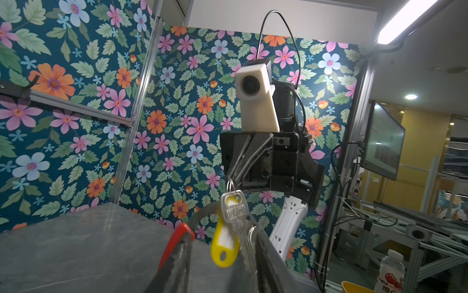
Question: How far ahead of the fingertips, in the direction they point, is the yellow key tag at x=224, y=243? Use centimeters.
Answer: 2.1 cm

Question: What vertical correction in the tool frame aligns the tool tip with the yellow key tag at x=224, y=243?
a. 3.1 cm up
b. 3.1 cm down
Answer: b

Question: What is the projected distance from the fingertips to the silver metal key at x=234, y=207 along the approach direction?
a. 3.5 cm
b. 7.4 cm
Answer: a

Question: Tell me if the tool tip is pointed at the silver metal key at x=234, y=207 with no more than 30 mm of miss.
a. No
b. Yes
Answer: b

